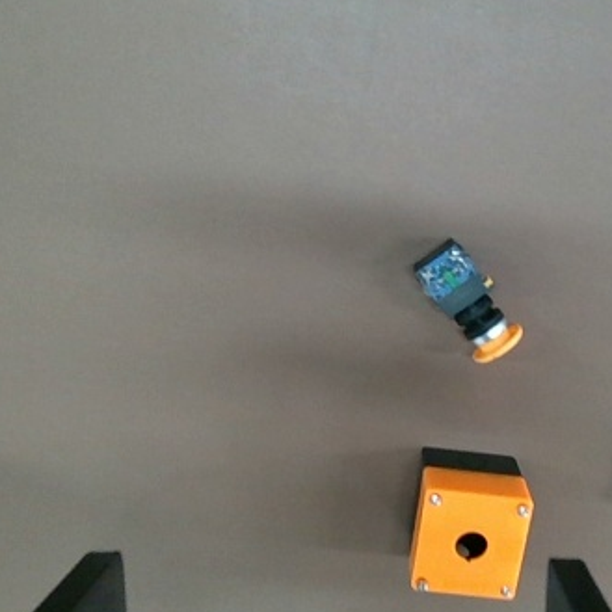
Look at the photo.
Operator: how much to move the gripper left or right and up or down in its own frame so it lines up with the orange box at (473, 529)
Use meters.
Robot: You'd move 0.069 m to the right and 0.119 m down.
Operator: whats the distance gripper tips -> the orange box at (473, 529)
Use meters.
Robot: 0.332 m from the fingertips.
